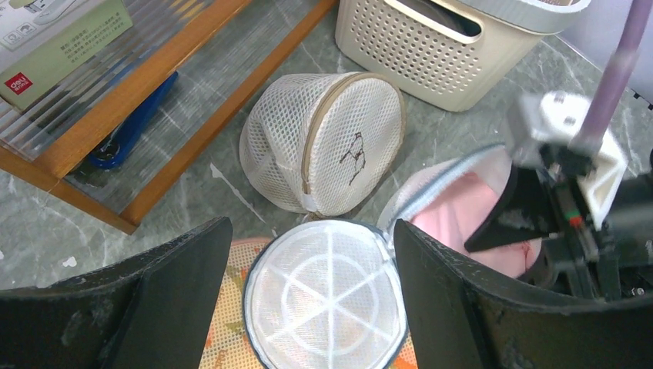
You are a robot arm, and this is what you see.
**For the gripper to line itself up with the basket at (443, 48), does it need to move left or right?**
Right

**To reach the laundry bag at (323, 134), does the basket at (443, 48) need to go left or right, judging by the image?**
Left

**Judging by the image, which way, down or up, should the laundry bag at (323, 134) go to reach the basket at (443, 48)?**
Up

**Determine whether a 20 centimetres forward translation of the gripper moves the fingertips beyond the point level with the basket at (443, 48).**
No

